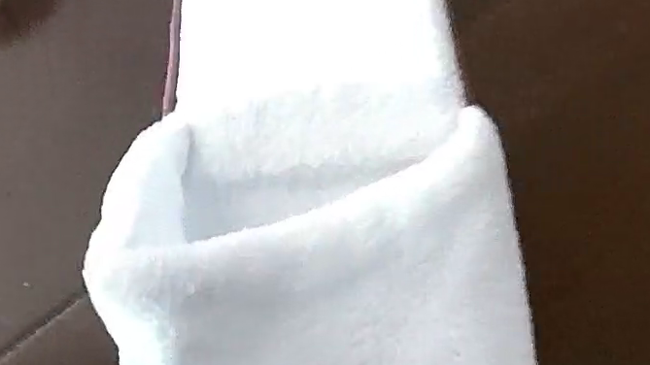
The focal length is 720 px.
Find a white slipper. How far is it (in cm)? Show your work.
Pixel: (304, 251)
Edges: (85, 268), (508, 196)
Size in the image = √((508 - 85)² + (268 - 196)²) = 429 px
True size ≈ 9.2 cm
Distance = focal length × true size / size in the image = 720 × 9.2 / 429 = 15.4 cm
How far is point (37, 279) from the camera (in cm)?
22.4
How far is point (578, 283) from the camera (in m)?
0.199
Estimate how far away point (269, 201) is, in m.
0.154
